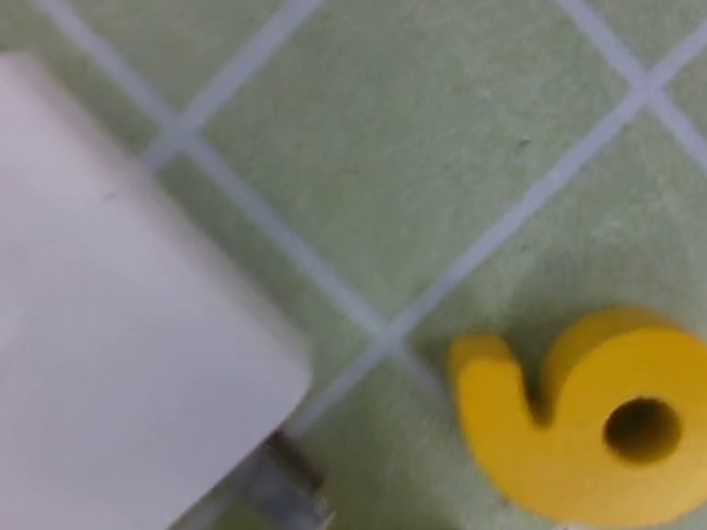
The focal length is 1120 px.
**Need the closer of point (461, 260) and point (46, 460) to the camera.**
Point (46, 460).

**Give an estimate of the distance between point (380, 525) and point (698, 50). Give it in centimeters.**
About 7.6 cm.

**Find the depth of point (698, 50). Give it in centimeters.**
About 14.4 cm.

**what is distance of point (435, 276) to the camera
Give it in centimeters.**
About 14.7 cm.

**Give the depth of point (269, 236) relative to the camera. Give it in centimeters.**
About 14.6 cm.

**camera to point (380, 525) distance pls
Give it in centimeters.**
About 15.3 cm.

